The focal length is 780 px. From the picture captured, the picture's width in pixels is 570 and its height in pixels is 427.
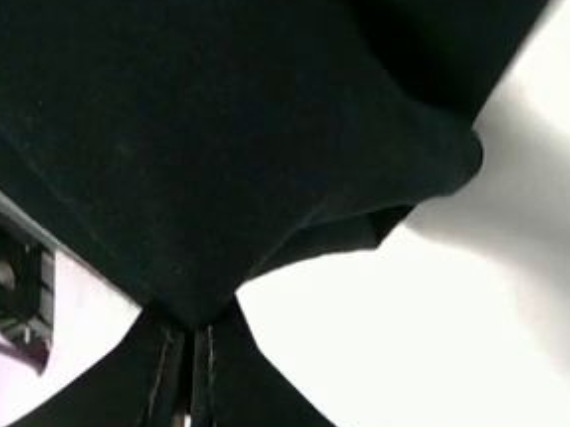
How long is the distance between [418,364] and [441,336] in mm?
21

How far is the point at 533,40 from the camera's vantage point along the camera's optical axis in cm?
26.9

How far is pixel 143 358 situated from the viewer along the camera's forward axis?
0.099 meters

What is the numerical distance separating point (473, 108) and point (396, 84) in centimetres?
2.9

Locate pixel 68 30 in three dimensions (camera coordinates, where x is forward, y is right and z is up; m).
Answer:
(0.160, -0.046, 0.038)

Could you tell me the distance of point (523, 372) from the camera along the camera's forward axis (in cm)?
31.2

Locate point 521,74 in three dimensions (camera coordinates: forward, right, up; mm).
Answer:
(276, 82, 48)

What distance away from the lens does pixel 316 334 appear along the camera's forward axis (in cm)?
37.5

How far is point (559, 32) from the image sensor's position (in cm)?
26.3

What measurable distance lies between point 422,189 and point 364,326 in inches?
4.55

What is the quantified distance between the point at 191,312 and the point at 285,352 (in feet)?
0.914

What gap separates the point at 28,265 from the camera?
51.2cm

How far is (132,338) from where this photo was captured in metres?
0.109

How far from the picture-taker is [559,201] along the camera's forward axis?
281 mm

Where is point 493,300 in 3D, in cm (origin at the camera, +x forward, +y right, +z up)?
(31.0, 8.1, -3.4)

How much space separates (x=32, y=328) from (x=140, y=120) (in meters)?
0.426

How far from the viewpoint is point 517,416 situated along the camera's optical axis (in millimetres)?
320
